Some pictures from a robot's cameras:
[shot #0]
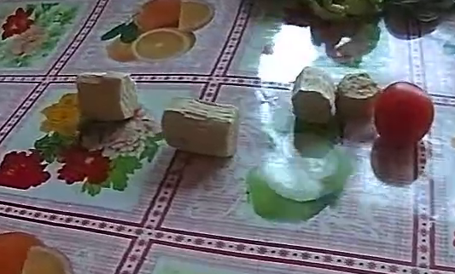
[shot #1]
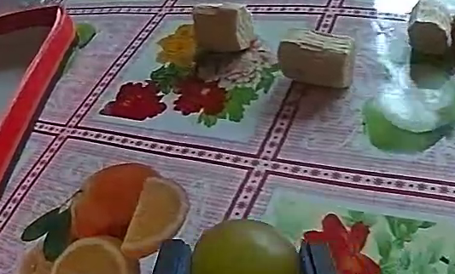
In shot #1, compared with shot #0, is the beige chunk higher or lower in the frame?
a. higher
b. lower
a. higher
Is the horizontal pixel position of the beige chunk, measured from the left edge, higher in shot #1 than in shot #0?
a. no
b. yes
b. yes
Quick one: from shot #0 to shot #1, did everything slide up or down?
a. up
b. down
a. up
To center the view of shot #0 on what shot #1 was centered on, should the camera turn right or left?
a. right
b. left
b. left
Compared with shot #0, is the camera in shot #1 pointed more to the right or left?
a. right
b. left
b. left
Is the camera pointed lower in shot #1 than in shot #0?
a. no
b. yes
b. yes
